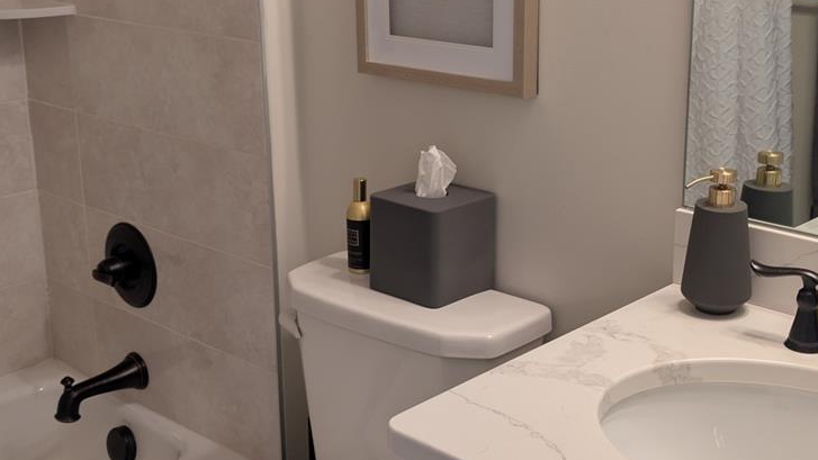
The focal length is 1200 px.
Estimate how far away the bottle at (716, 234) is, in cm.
149.4
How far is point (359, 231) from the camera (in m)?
1.901
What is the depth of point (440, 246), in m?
1.772
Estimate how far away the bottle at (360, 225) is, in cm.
192.1
